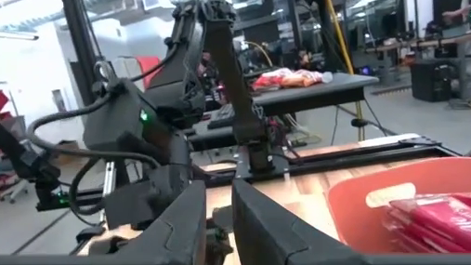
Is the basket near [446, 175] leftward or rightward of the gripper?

That's right.

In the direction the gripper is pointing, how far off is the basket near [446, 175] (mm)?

I'd say 206 millimetres.

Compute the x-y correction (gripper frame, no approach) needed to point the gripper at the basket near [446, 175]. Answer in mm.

It's 276 millimetres to the right and 101 millimetres down.

